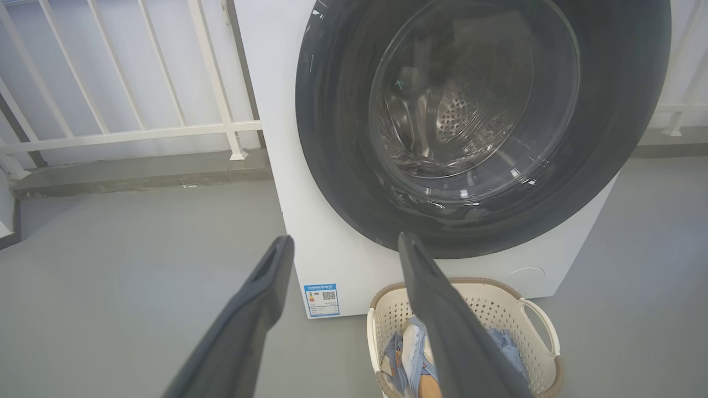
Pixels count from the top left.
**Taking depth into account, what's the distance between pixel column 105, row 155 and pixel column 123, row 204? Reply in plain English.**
The estimated distance from pixel column 123, row 204 to pixel column 105, row 155 is 32.3 cm.

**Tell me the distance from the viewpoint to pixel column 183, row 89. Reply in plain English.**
Pixel column 183, row 89 is at a depth of 105.1 cm.

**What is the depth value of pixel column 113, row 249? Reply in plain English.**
Pixel column 113, row 249 appears at a camera distance of 85.9 cm.

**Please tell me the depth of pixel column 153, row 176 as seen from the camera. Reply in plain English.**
Pixel column 153, row 176 lies at roughly 113.5 cm from the camera.

